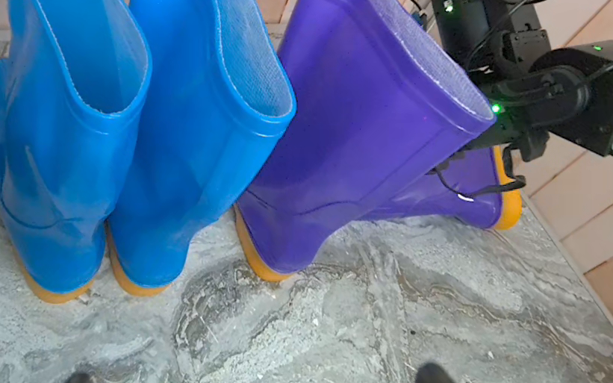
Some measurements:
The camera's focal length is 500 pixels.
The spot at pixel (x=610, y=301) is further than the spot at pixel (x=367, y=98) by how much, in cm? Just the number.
42.2

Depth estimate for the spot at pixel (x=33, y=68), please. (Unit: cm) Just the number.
24.9

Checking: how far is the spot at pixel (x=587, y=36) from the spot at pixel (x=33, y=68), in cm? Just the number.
70.5

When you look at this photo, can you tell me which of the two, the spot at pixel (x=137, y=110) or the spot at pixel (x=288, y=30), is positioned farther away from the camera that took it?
spot at pixel (x=288, y=30)

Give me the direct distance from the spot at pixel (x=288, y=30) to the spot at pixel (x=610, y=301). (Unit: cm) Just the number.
63.0

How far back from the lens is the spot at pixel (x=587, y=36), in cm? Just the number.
69.9

